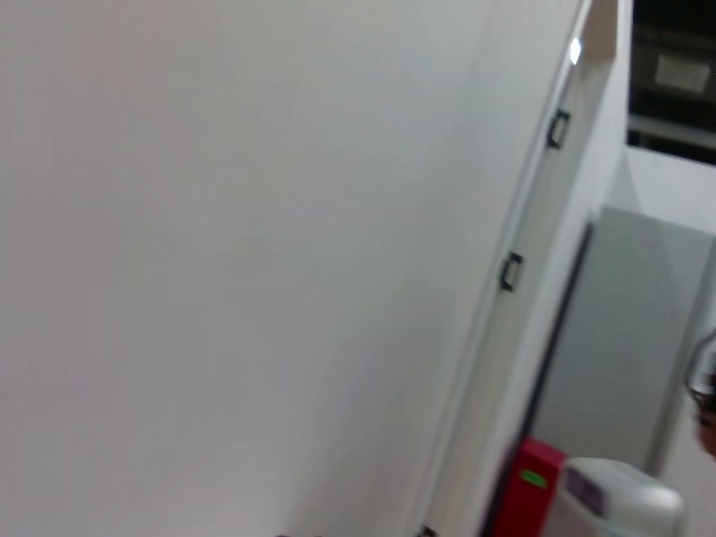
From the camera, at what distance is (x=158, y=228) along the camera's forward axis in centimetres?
40.7

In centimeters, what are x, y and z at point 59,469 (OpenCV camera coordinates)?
(-16.3, 11.1, 38.6)

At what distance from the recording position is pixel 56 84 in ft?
1.038

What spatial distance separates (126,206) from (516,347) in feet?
5.744

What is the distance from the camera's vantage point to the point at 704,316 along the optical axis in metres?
2.706

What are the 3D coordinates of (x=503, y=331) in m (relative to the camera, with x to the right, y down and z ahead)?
(0.453, 0.175, 2.018)

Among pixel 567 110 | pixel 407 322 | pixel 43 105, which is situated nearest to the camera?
pixel 43 105

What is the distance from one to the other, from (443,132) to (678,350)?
224.8 cm

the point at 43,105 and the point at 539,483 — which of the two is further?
the point at 539,483

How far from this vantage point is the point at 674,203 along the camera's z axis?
2879mm

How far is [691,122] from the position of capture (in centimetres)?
421.7

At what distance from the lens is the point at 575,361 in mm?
2756

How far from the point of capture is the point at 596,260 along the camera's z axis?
2.790 m

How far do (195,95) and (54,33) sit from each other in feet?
0.342

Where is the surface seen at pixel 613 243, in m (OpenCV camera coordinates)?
(1.068, -0.119, 2.789)

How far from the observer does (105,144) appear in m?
0.353

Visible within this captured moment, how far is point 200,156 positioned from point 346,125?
7.86 inches

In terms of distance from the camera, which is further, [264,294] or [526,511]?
[526,511]

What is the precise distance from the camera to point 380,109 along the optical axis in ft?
2.135

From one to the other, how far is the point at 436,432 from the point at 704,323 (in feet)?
6.243

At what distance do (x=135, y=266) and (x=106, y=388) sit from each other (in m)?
0.074

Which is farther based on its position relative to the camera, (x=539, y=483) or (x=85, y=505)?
(x=539, y=483)

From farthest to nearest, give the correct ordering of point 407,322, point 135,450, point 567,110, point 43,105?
point 567,110 → point 407,322 → point 135,450 → point 43,105
